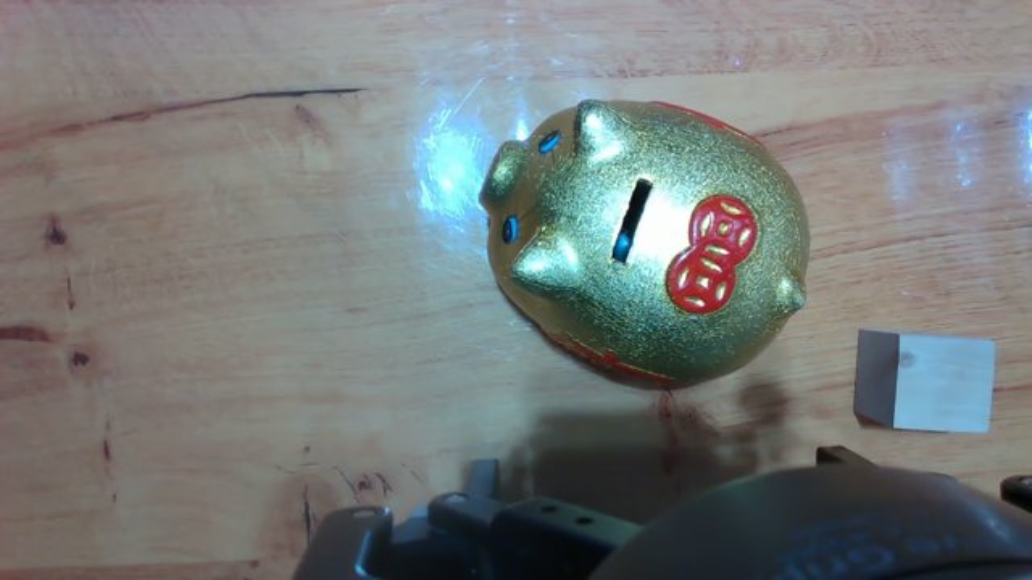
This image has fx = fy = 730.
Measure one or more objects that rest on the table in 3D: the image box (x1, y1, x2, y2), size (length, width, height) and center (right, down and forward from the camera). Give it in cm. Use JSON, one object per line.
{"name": "gold piggy bank", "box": [481, 100, 809, 383], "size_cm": [14.3, 11.8, 12.4], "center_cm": [5.5, -2.3, 36.4]}
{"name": "white cube", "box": [855, 330, 995, 433], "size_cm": [5.4, 4.9, 4.9], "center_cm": [22.1, 4.8, 40.0]}

